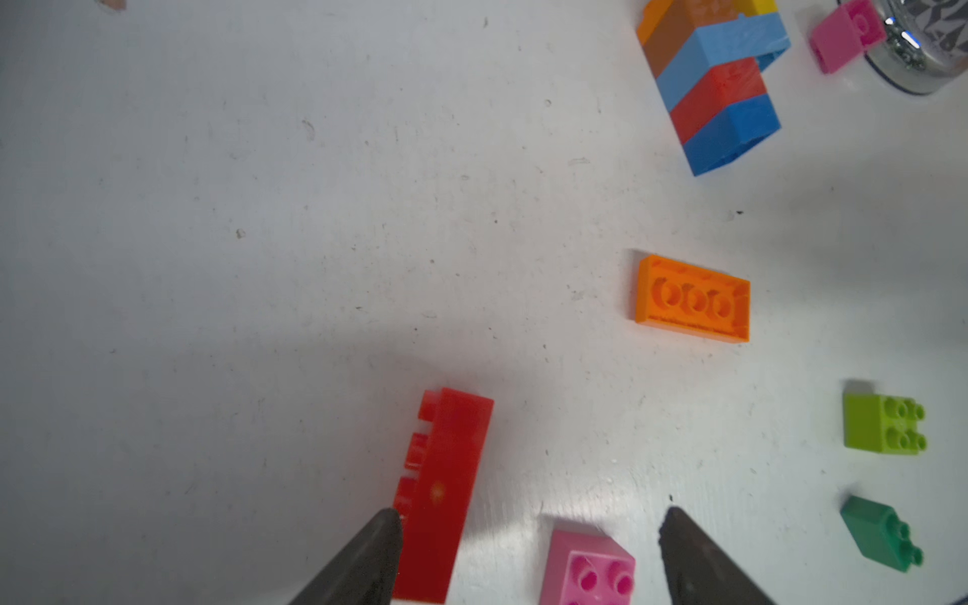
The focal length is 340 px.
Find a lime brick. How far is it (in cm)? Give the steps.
Position in the image: (882, 419)
Endpoints: (883, 452), (886, 395)
Size in pixels = sqrt((886 - 883)^2 + (452 - 395)^2) = 57 px
Actual size: about 3.1 cm
Depth = focal length * actual size / size in pixels = 340 * 3.1 / 57 = 18.5 cm
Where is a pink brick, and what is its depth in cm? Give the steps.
Position in the image: (590, 572)
Endpoints: (546, 567), (633, 578)
Size in pixels = sqrt((633 - 546)^2 + (578 - 567)^2) = 88 px
Actual size: about 3.6 cm
Depth = focal length * actual size / size in pixels = 340 * 3.6 / 88 = 13.9 cm
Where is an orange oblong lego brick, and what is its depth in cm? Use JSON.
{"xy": [690, 299], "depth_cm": 17.7}
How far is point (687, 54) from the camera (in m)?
0.180
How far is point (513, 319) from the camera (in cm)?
15.9
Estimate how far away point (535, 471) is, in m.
0.154
